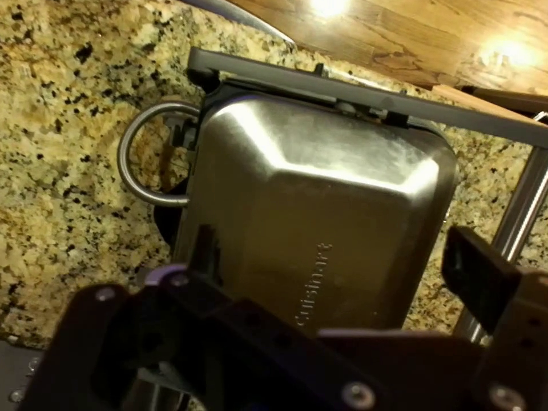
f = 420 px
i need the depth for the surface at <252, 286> Around 13.4 inches
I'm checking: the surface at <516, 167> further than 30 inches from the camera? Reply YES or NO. NO
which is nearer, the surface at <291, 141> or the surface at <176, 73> The surface at <291, 141>
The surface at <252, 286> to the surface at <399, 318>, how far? Around 5.8 inches
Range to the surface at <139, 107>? Around 17.0 inches
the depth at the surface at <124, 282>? Around 19.4 inches
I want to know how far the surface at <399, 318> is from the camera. Around 15.5 inches
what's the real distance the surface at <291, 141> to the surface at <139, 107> Around 7.9 inches
